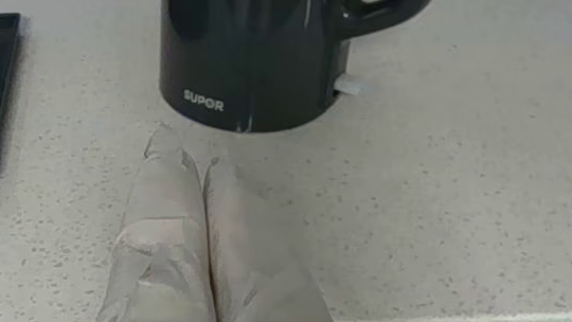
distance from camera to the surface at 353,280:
15 inches
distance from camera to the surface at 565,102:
22 inches
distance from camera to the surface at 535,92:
23 inches
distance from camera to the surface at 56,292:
14 inches
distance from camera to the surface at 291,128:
20 inches
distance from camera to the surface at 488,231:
17 inches
